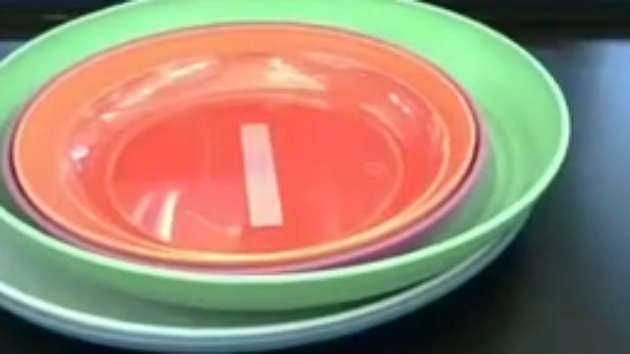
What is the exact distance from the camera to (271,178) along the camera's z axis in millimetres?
352

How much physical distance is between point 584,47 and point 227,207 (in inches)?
11.30

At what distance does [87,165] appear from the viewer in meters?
0.335

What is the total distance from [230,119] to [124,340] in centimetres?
14.6

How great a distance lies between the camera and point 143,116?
0.372 meters

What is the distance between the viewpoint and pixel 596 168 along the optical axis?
15.37 inches

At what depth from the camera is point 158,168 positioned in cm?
35.0

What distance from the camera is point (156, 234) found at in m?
0.313

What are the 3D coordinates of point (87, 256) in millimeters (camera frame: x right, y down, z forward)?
(-76, 27, 262)

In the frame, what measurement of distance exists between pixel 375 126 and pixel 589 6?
245 millimetres

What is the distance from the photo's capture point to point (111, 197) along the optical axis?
12.86 inches

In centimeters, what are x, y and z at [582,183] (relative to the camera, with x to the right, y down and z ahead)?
(12.5, 0.4, 38.0)

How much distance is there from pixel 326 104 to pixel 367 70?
0.083ft

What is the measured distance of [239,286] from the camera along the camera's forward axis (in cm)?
25.2

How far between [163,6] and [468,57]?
15.9cm

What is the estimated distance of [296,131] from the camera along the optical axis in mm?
377

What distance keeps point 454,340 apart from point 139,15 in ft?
0.781

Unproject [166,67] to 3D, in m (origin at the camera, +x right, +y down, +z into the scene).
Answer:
(-0.073, -0.053, 0.394)
